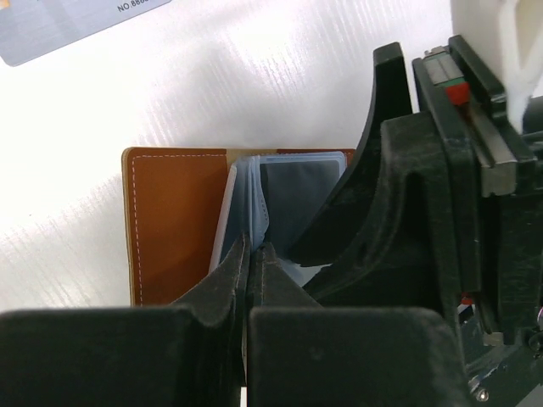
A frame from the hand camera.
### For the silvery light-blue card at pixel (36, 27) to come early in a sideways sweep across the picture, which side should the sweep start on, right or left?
left

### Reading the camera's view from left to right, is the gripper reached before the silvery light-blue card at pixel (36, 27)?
no

